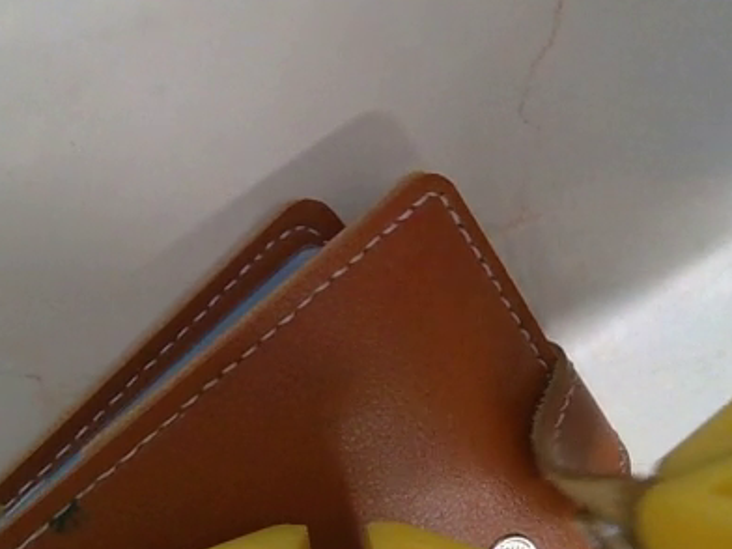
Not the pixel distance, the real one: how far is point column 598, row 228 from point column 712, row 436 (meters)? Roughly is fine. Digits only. 0.05
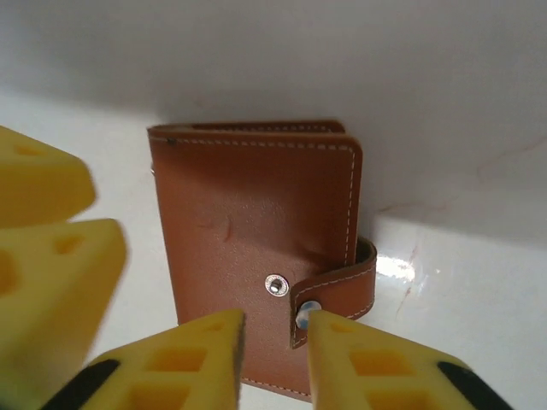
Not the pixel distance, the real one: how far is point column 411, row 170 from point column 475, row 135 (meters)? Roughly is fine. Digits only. 0.02
